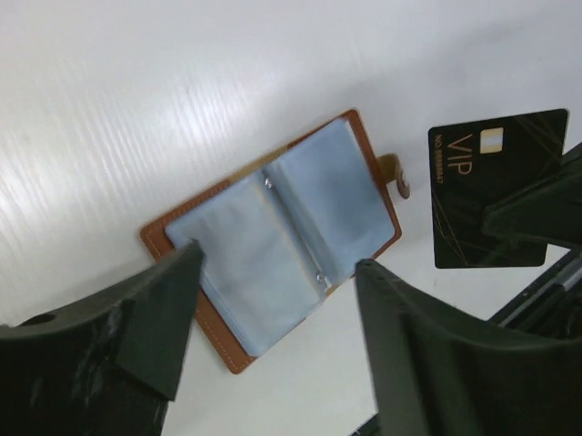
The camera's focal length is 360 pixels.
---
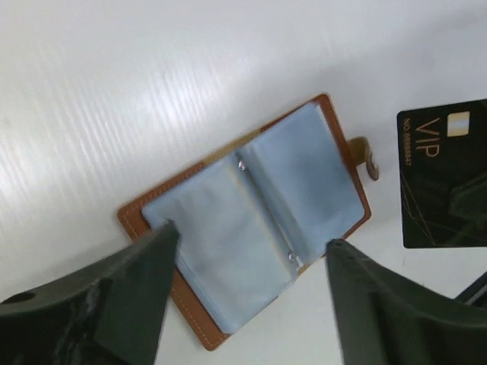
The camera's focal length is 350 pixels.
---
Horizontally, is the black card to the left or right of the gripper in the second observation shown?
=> right
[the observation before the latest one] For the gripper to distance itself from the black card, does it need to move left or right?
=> left
